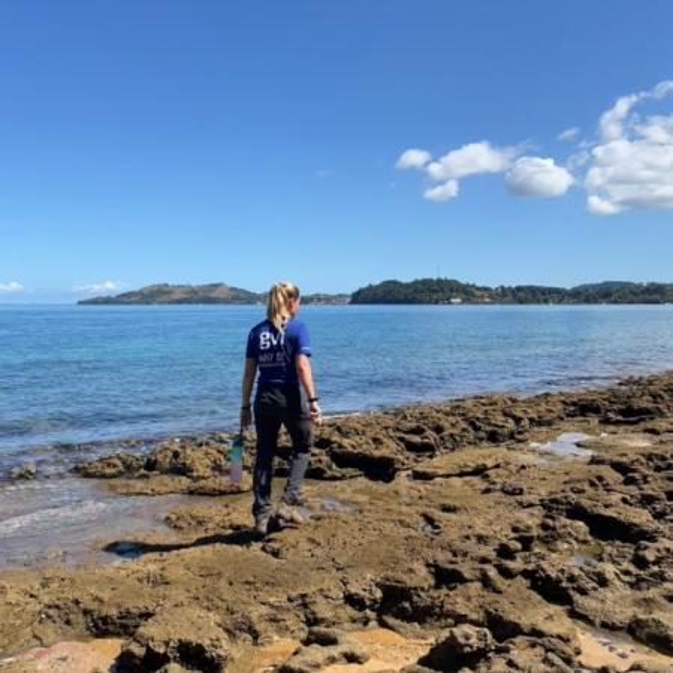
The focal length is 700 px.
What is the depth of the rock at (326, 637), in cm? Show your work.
Opposite edges: (305, 635), (344, 638)
Physical size: about 30.4 cm
Size in pixels = sqrt((344 - 305)^2 + (638 - 635)^2) = 39 px
Distance = focal length * physical size / size in pixels = 700 * 30.4 / 39 = 545.6 cm
